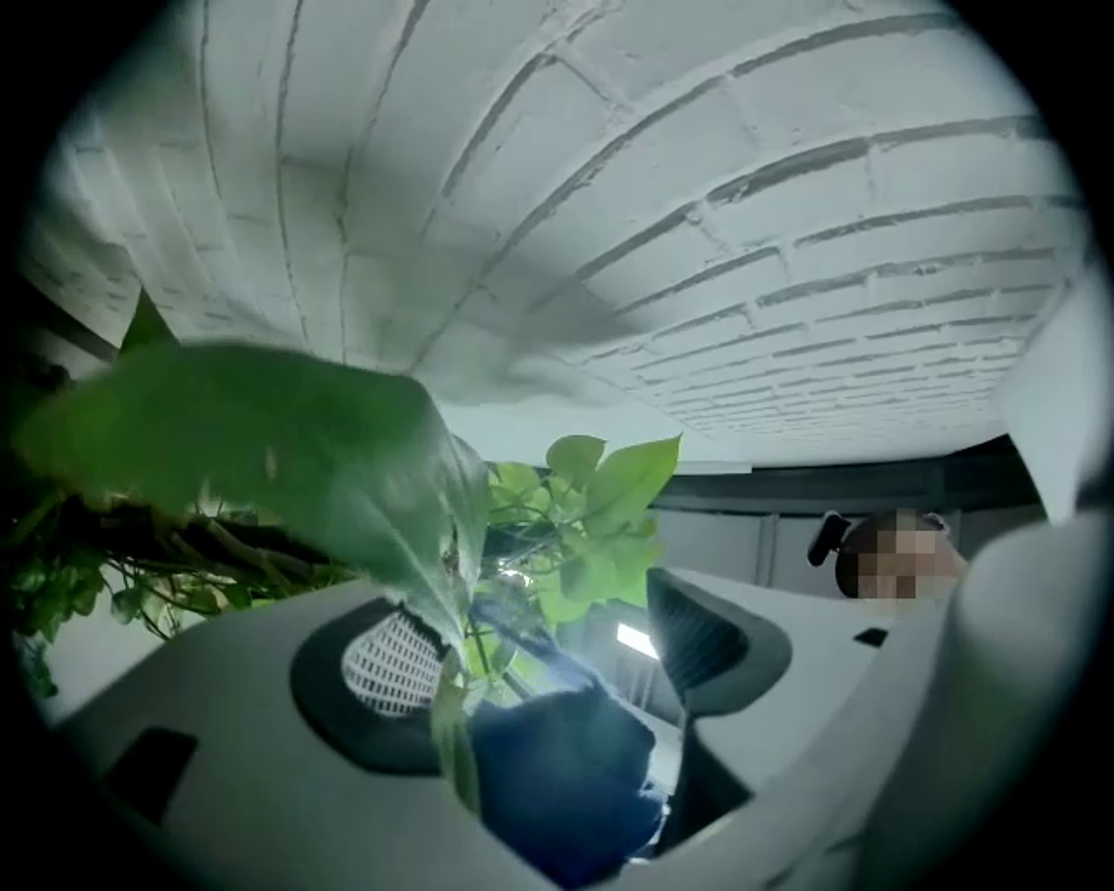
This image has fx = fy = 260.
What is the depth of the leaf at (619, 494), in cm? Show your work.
Physical span ≈ 17.9 cm
Opposite edges: (593, 532), (656, 441)
Span in pixels = √((656 - 593)² + (532 - 441)²) = 111 px
Distance from the camera = focal length · physical span / span in pixels = 260 · 17.9 / 111 = 41.9 cm
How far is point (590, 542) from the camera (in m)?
0.381
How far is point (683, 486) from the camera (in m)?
2.340
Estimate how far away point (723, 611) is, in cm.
5.6
